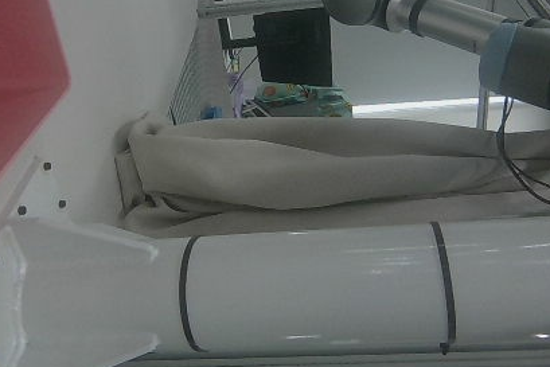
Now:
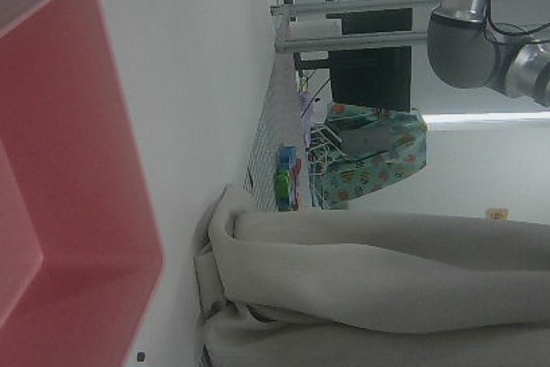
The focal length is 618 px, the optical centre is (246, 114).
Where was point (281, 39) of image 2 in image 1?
[204, 6]
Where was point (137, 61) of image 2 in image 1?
out of view
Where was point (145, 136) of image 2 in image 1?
[64, 33]
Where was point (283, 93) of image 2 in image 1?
[207, 57]
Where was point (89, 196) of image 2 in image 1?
[7, 25]
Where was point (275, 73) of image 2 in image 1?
[198, 36]
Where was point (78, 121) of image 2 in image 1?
out of view
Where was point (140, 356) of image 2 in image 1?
[61, 203]
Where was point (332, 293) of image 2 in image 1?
[233, 177]
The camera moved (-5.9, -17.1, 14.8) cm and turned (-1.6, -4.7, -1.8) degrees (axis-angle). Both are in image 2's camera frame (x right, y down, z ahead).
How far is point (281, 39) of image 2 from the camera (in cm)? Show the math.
Same point in image 1: (204, 6)
Lens distortion: small
With the camera's turn undone = (204, 6) rotated by (1.6, 4.7, 1.8) degrees = (258, -12)
Parallax in y = -12 − 39 = -51 px
Pixels from centre = -12 − 114 = -126 px
Depth = (focal length × move down − pixels from centre × move ahead) ÷ parallax = (618 × (-17.1) − (-126) × 14.8) ÷ (-51) = (-10567.8 − (-1864.8)) ÷ (-51) = -8703 ÷ (-51) = 170.6 cm
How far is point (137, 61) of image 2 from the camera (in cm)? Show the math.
Same point in image 1: out of view, so can't triangulate
Depth by eye ≈ 71.7 cm
